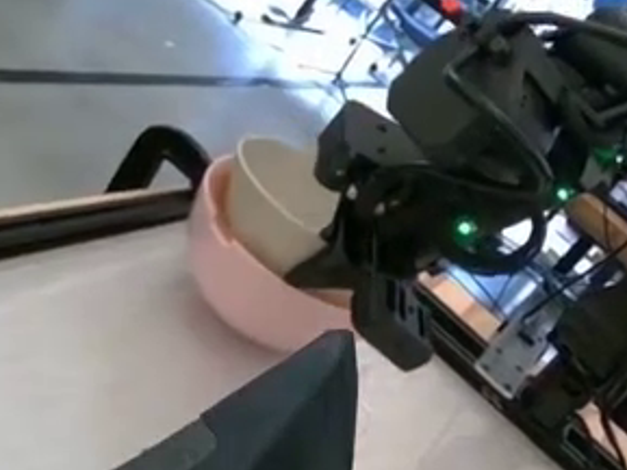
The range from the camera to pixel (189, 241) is 53.7 centimetres.
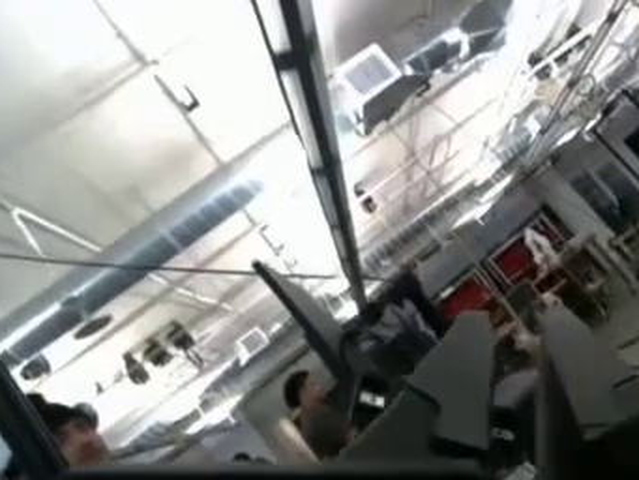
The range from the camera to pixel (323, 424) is 321.3 centimetres.
